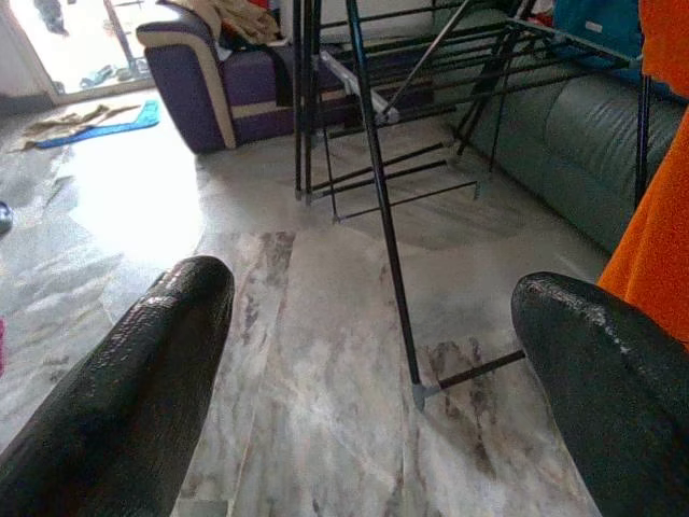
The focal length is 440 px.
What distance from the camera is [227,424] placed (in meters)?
0.900

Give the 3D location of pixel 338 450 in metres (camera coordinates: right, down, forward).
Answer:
(-0.022, 0.372, 0.845)

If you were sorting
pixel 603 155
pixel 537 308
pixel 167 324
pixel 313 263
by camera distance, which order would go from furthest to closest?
1. pixel 313 263
2. pixel 603 155
3. pixel 537 308
4. pixel 167 324

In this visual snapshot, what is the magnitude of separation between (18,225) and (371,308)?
4.273 feet

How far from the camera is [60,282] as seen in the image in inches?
50.17

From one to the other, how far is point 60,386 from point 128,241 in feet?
4.910

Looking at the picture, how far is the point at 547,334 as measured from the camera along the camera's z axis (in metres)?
0.089

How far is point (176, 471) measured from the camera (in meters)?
0.072

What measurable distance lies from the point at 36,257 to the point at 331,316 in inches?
39.13

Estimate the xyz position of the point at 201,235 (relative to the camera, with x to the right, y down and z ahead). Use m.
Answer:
(-0.471, -0.072, 1.390)

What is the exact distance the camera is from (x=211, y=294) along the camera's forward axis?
8.4cm

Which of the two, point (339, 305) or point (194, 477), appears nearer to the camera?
point (194, 477)

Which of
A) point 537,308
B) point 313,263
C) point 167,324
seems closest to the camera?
point 167,324

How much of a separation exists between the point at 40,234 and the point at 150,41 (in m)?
0.755

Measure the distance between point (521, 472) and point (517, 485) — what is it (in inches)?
1.01

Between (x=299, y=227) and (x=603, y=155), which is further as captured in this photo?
(x=299, y=227)

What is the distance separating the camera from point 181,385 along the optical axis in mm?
71

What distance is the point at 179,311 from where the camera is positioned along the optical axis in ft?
0.240

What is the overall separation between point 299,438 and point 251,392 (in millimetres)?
157

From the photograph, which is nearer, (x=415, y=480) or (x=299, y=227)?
(x=415, y=480)

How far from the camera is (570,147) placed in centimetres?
109.5

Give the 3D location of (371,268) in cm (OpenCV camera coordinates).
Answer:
(6.1, 2.9, 121.4)

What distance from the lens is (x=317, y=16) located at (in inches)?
34.31
